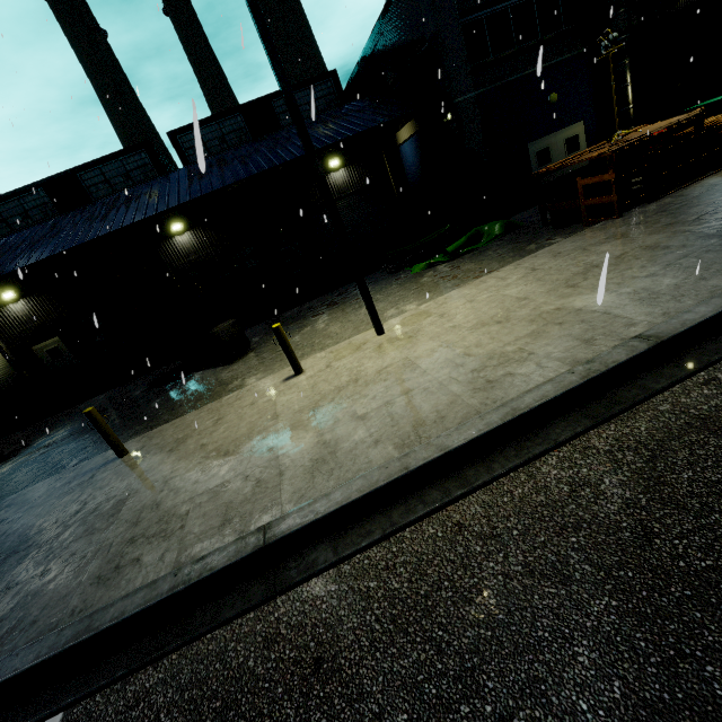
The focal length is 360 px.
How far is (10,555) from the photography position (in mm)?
5609

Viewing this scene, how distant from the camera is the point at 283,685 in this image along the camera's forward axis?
2.75 metres

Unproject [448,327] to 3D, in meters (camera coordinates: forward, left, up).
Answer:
(7.14, -1.73, 0.66)

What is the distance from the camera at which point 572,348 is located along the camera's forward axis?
15.9 ft

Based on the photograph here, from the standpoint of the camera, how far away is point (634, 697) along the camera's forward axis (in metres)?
2.02

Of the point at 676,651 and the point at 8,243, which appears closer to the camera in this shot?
the point at 676,651

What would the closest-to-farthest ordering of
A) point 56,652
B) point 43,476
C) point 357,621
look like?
point 357,621 → point 56,652 → point 43,476

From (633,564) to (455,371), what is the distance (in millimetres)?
3212

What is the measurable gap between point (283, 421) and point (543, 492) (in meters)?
4.13

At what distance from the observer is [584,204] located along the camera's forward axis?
10125 mm

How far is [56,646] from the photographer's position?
3557mm

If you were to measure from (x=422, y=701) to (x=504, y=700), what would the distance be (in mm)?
521

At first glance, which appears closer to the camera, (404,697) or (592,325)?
(404,697)

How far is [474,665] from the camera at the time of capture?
2.42 meters

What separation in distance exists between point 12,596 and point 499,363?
23.4ft

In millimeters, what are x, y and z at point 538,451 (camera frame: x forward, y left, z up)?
(3750, -1846, -943)

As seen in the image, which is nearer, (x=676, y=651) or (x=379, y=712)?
(x=676, y=651)

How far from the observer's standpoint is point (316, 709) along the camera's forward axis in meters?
2.54

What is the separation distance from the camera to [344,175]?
69.6 feet

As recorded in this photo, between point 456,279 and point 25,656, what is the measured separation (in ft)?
35.3

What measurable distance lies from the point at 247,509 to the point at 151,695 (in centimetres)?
173

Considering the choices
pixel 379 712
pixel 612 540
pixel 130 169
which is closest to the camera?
pixel 379 712

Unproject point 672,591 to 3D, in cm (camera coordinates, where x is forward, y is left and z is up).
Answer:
(237, -205, -151)
